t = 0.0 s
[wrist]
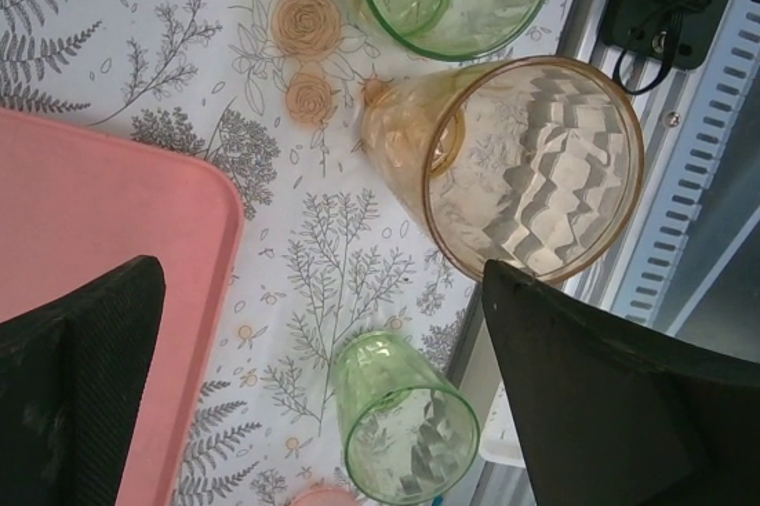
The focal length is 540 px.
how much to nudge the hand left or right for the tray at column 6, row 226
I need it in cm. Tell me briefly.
From here, 17.2 cm left.
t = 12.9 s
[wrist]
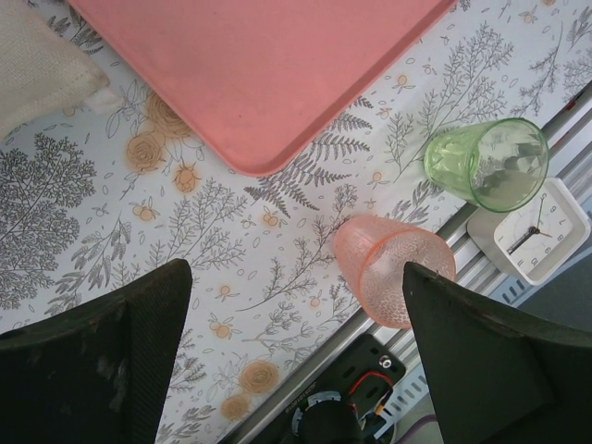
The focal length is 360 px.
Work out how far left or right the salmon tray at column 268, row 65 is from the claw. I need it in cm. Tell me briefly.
Probably 2.3 cm left.
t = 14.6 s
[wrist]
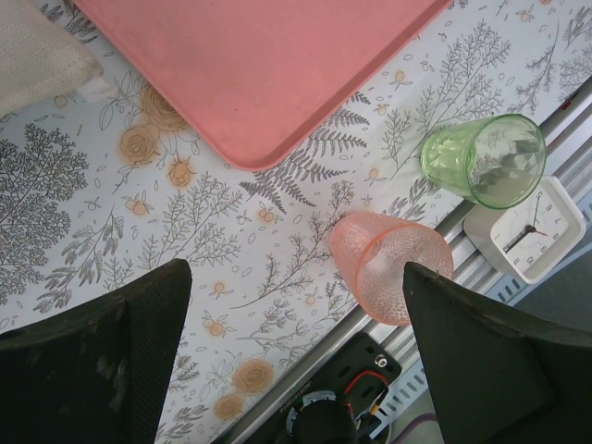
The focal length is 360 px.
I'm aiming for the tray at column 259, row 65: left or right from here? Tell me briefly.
The answer is left.
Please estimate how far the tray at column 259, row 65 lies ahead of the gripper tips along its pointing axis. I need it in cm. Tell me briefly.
Still 20.4 cm.
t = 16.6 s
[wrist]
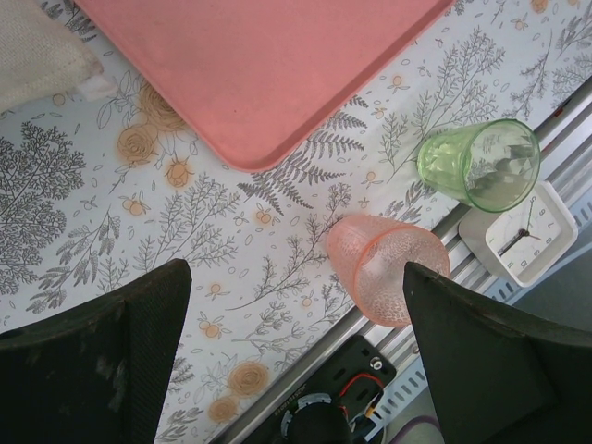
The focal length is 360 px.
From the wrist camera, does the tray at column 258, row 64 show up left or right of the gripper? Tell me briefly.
left
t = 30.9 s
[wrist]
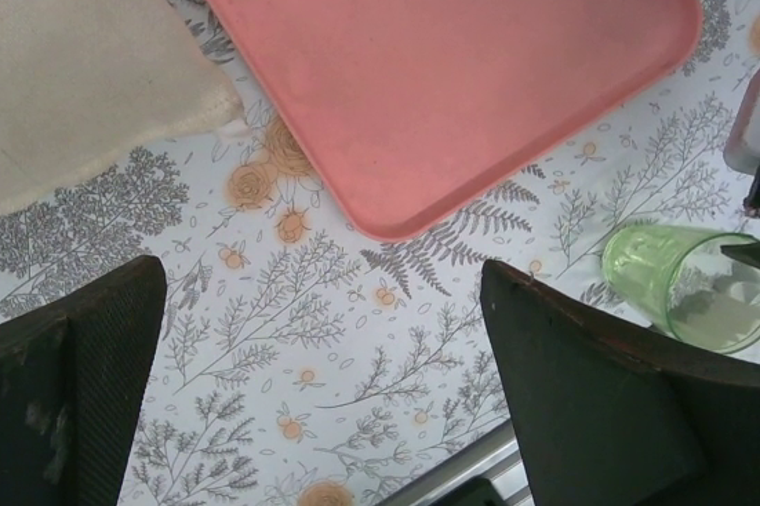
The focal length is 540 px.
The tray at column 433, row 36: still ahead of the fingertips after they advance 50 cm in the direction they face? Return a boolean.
false
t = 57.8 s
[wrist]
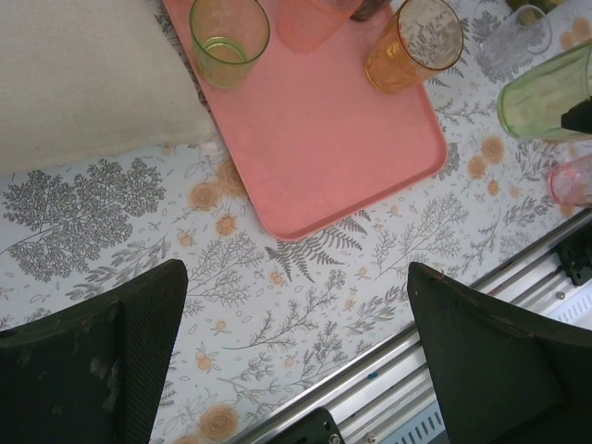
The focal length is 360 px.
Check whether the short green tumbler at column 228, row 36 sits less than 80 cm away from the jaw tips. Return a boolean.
true
